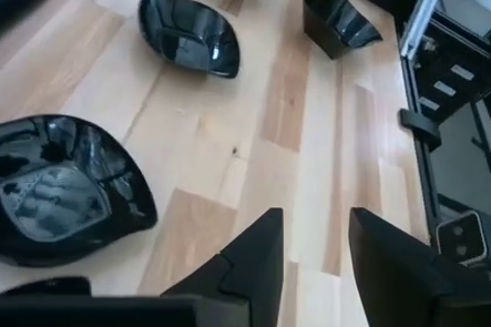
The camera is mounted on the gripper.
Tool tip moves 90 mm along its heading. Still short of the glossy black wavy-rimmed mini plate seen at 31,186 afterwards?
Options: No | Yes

No

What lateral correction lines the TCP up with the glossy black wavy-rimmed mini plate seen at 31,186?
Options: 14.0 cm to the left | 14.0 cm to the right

14.0 cm to the left

